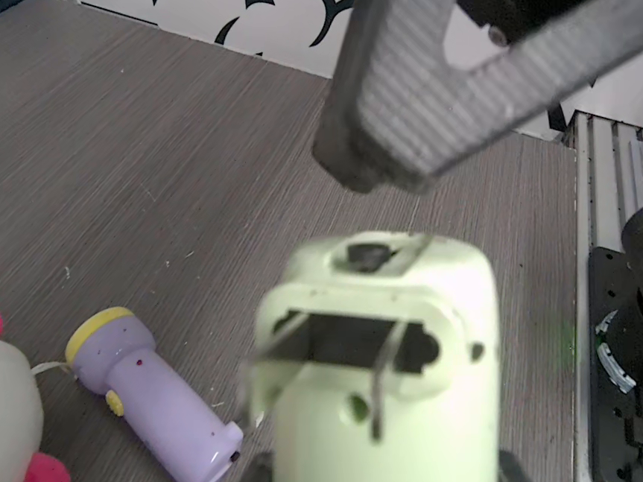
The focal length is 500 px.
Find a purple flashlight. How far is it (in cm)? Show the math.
Location: (115, 361)
Edges: (83, 324), (226, 470)
Apparent size = √((226 − 83)² + (470 − 324)²) = 204 px
Actual size ≈ 12.5 cm
Depth = focal length × actual size ÷ apparent size = 500 × 12.5 ÷ 204 = 30.6 cm
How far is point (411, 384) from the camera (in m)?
0.061
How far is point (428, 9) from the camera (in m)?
0.066
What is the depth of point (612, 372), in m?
0.374
